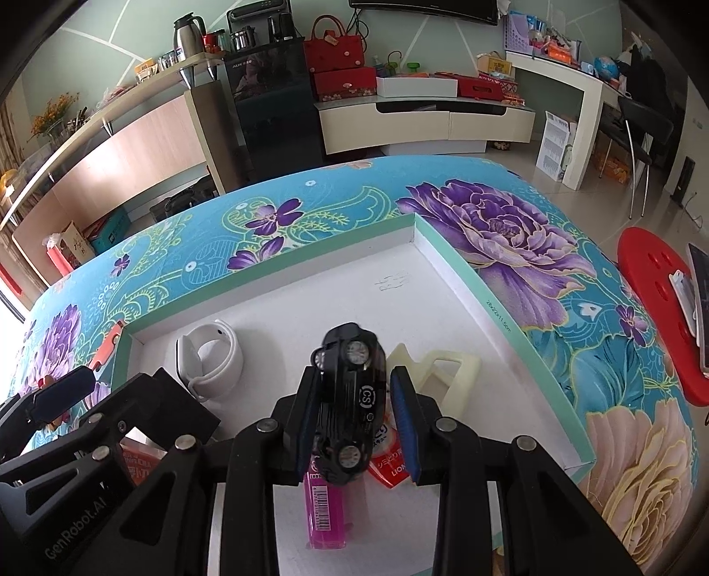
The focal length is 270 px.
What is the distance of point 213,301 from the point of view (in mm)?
210

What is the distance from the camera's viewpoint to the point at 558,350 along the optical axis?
0.516ft

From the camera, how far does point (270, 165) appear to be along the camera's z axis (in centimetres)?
107.6

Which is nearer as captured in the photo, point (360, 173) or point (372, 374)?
point (372, 374)

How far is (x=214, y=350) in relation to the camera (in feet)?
0.641

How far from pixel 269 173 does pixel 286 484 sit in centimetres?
128.1

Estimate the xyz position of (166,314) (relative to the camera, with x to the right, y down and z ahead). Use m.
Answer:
(-0.165, 0.008, 0.199)

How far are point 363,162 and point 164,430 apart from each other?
367mm

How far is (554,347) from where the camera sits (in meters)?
0.159

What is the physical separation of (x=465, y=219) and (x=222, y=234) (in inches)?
10.62

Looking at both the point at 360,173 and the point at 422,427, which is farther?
the point at 360,173

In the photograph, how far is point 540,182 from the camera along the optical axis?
113.6 centimetres

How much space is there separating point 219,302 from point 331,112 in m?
1.128

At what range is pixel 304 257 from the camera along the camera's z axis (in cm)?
21.6

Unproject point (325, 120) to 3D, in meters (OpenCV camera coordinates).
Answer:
(-0.123, -0.813, 0.994)

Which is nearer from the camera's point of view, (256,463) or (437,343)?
(256,463)

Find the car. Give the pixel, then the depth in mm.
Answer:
(355, 399), 102 mm

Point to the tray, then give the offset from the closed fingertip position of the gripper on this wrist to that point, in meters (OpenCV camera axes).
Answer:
(473, 304), offset (0.086, -0.037, 0.055)

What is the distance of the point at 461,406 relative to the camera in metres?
0.125
